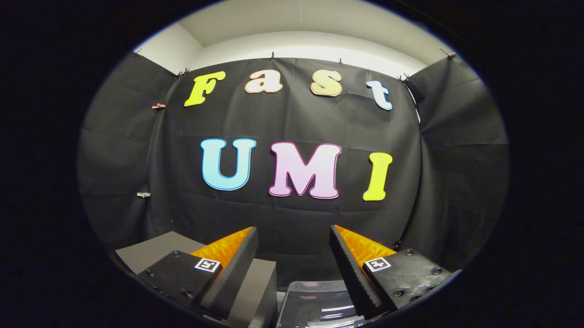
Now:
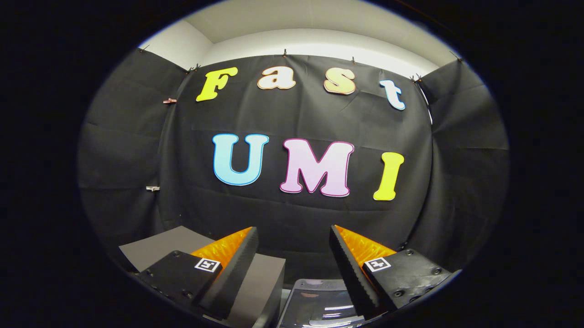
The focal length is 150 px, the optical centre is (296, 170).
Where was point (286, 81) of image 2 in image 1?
[273, 85]
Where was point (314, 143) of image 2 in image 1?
[301, 146]
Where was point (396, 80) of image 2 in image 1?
[383, 81]
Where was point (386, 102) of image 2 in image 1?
[373, 102]
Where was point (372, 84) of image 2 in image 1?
[359, 85]
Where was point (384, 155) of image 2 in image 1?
[372, 155]
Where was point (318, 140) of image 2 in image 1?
[305, 143]
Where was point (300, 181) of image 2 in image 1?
[289, 184]
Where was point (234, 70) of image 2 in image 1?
[222, 74]
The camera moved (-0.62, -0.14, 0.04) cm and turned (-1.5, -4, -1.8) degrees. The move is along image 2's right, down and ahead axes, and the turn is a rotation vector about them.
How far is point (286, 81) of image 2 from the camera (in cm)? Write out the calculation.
Same point in image 1: (273, 85)
Lens distortion: too large to triangulate
Depth by eye ≈ 57.9 cm
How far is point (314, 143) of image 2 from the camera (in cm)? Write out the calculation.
Same point in image 1: (301, 146)
Lens distortion: small
With the camera's turn undone = (301, 146) rotated by (1.5, 4, 1.8) degrees = (312, 142)
Shift in x = 312 - 314 = -2 px, too small to triangulate
Depth by eye ≈ 60.2 cm
